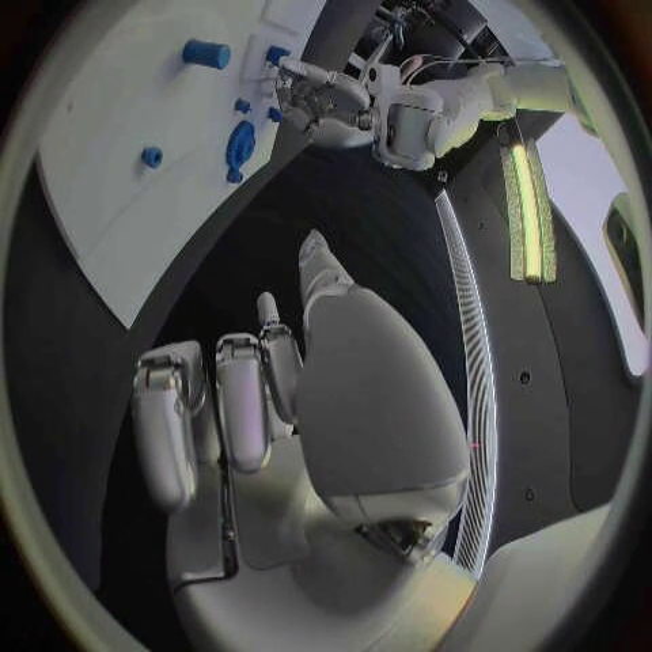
- Could you check if point (215, 165) is closer to the camera than 0.1 m?
1: Yes
2: No
- 2
- closer one? point (443, 262) / point (435, 220)
1: point (443, 262)
2: point (435, 220)
- 1
- Compute the depth of point (192, 239) in camera coordinates.
1: 1.58 m
2: 0.83 m
3: 0.23 m
4: 0.44 m
- 3
